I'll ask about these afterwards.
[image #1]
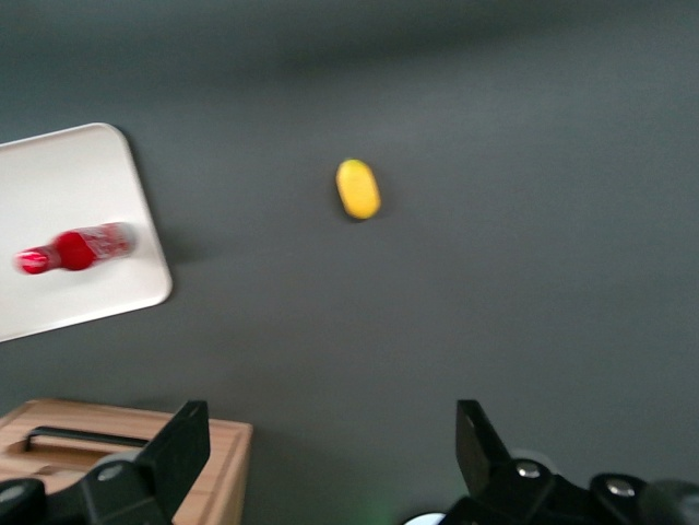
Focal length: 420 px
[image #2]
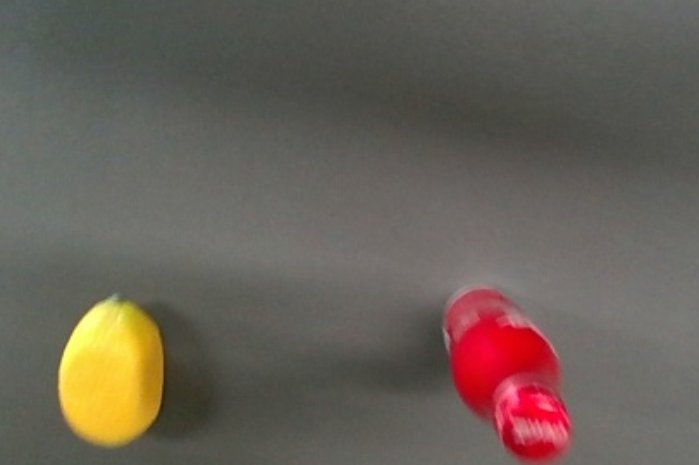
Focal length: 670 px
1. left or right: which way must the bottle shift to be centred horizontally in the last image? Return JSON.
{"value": "left"}
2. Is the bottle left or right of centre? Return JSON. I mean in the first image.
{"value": "left"}
